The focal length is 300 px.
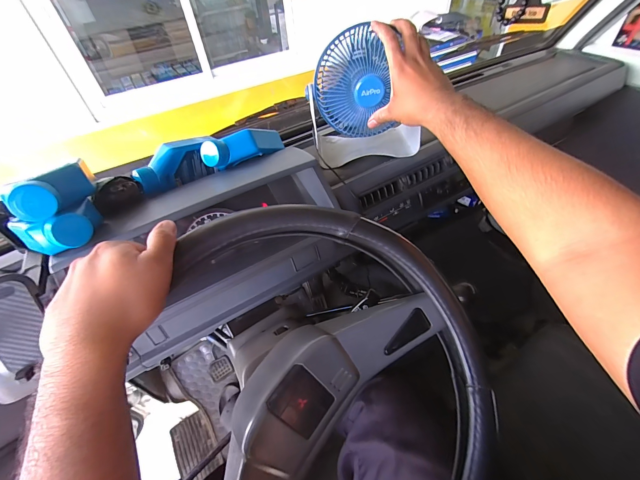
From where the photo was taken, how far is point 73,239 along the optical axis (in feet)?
1.103

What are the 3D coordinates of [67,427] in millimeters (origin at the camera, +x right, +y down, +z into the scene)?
(-154, 114, 181)

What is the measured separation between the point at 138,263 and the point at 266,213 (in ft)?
0.406

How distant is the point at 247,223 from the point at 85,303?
0.144m

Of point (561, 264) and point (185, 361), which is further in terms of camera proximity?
point (185, 361)

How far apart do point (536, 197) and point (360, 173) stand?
0.318 metres

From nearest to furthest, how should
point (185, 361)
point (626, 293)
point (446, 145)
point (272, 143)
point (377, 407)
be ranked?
1. point (626, 293)
2. point (446, 145)
3. point (377, 407)
4. point (272, 143)
5. point (185, 361)

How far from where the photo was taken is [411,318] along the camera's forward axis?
33.3 centimetres

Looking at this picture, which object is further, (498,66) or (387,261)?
(498,66)

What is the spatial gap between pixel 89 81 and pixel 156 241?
8.397 feet

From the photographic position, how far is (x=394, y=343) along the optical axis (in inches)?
12.91

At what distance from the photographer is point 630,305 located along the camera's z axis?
193 millimetres

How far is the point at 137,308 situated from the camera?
0.230m

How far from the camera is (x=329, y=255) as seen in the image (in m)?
0.586

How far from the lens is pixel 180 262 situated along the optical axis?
28.0cm

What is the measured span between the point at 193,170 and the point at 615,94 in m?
1.090

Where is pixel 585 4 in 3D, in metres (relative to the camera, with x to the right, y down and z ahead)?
(0.701, -0.622, 0.786)

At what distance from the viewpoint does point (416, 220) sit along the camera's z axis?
0.651m

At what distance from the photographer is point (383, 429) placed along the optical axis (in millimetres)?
438

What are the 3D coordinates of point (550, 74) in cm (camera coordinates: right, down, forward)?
(72.7, -52.2, 94.2)

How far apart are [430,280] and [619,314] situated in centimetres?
15.7

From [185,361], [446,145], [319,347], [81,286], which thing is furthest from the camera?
[185,361]
